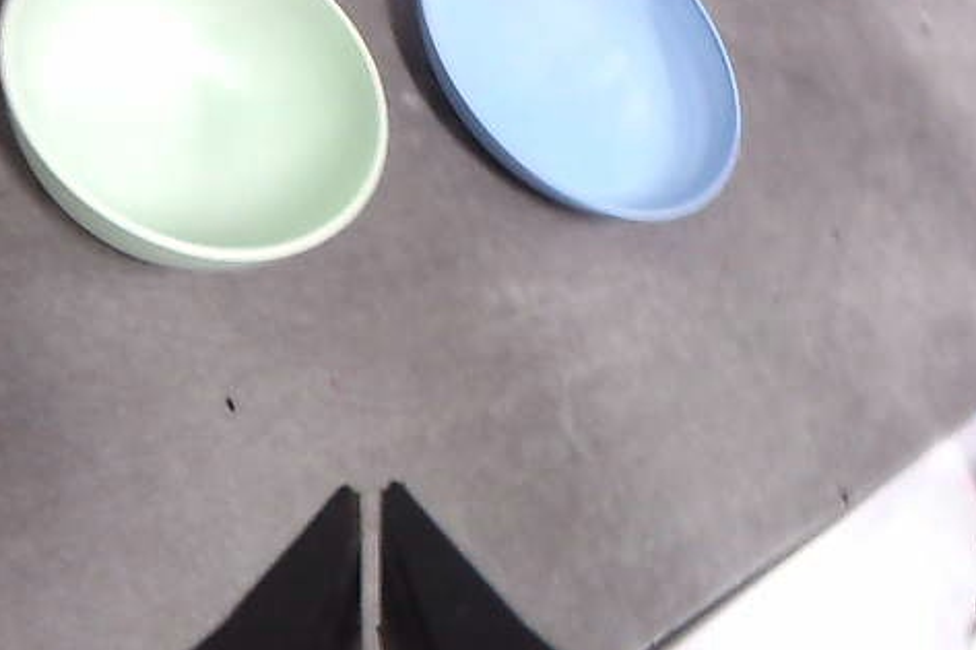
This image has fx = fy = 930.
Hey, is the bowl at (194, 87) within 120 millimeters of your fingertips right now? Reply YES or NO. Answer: NO
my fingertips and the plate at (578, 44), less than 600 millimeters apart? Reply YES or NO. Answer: YES
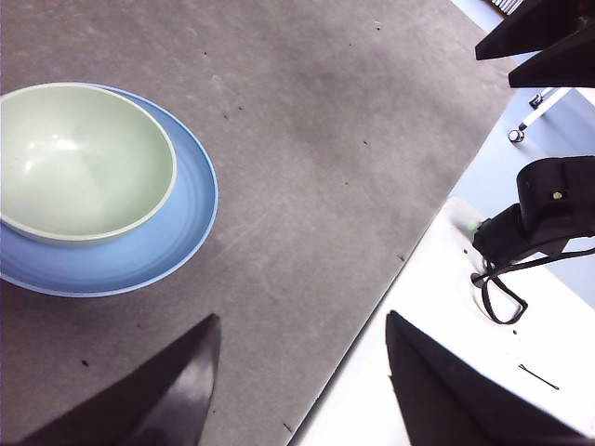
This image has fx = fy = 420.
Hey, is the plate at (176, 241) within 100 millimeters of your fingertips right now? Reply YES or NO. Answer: NO
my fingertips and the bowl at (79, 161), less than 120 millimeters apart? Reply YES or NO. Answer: NO
